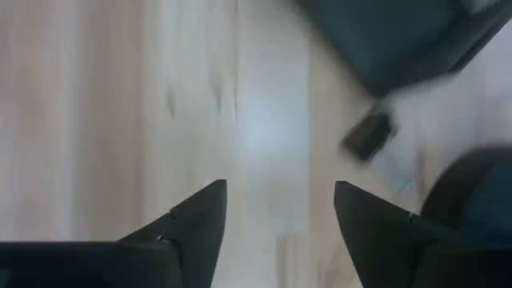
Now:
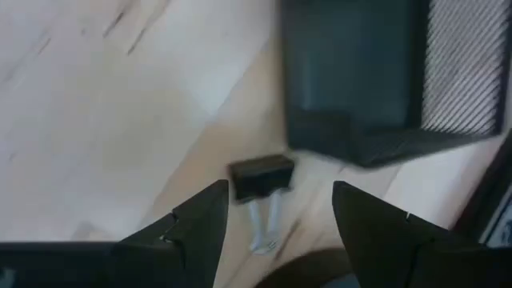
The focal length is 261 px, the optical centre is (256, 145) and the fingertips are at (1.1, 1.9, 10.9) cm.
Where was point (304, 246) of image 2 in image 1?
[440, 166]
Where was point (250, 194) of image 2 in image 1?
[372, 150]
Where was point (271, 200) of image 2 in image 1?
[391, 144]
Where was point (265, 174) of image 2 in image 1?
[373, 130]
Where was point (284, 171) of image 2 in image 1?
[383, 123]
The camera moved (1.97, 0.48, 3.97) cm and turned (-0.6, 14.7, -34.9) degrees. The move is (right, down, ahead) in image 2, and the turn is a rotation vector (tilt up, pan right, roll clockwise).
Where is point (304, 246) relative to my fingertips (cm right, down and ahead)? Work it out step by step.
Match in image 1: (440, 166)
Lens distortion: small, but there's too little parallax to triangulate reliably
Depth by eye: about 16.2 cm
Right of the camera = (x - centre x) * depth / focal length = (304 - 256) * 16.2 / 261 = 3.0 cm
Down from the camera = (y - centre y) * depth / focal length = (246 - 145) * 16.2 / 261 = 6.3 cm
From the fingertips = (right, down, depth) - fingertips = (3.0, 6.3, 16.2) - (1.1, 1.9, 10.9) = (1.9, 4.4, 5.3) cm
Would closing now pinch that exact spot? no
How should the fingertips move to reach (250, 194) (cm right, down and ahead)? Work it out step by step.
Match in image 1: (372, 150)
Lens distortion: small
With the camera's turn undone = (372, 150) rotated by (0.6, -14.7, 34.9) degrees = (281, 189)
Shift in x = 281 - 250 = 31 px
Pixels from centre = 281 - 256 = 25 px
Depth = (focal length * move right - pixels from centre * move ahead) / shift = (261 * 1.97 - 25 * 3.97) / 31 = (514.17 - 99.25) / 31 = 414.92 / 31 = 13.4 cm
Right of the camera = (x - centre x) * depth / focal length = (250 - 256) * 13.4 / 261 = -0.3 cm
Down from the camera = (y - centre y) * depth / focal length = (194 - 145) * 13.4 / 261 = 2.5 cm
From the fingertips = (right, down, depth) - fingertips = (-0.3, 2.5, 13.4) - (1.1, 1.9, 10.9) = (-1.4, 0.6, 2.5) cm
Would closing now pinch that exact spot? no
